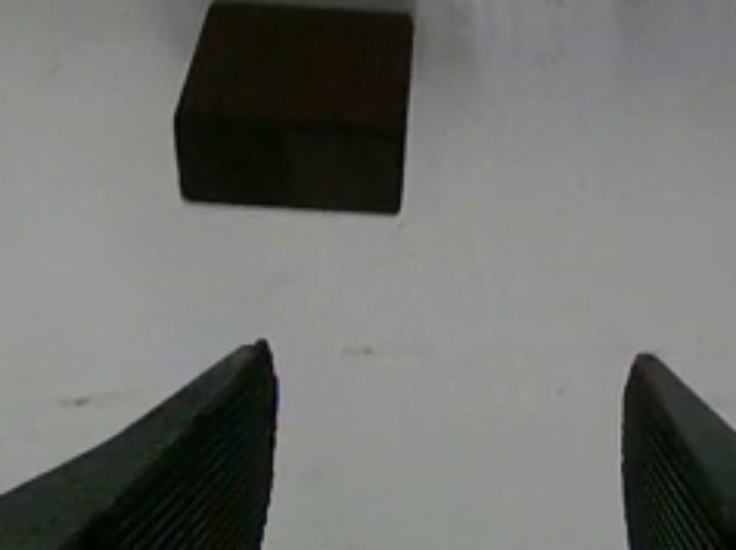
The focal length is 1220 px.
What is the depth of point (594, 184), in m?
0.198
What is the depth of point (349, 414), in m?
0.235
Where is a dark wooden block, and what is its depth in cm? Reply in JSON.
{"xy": [293, 100], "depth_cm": 16.0}
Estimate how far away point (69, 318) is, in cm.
21.6
